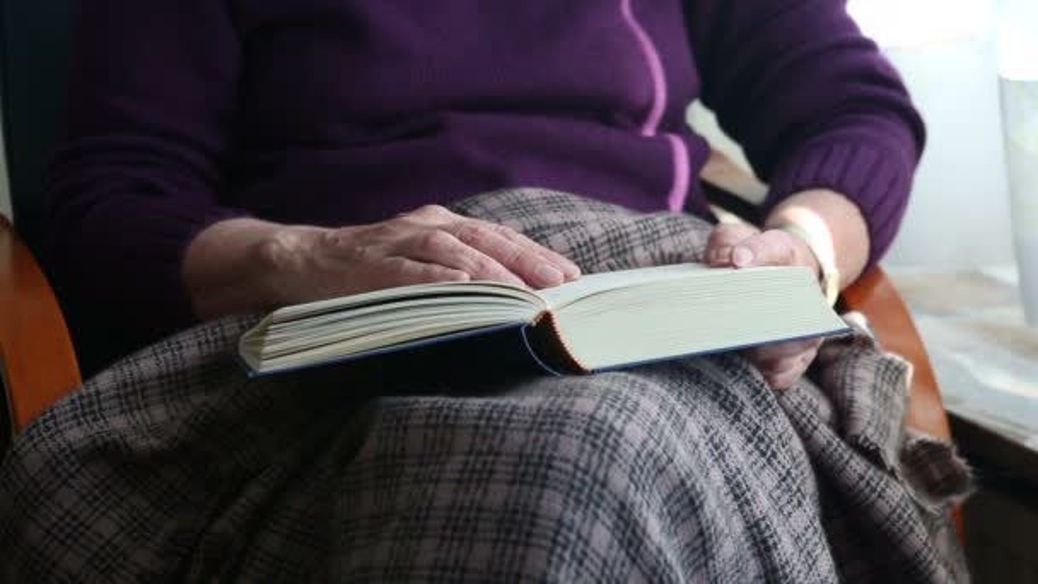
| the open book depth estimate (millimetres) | 977 |
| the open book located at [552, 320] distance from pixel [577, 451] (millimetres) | 75 |
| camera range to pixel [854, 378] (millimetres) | 1199 |
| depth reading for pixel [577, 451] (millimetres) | 934 |
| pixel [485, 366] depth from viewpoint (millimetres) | 1046 |
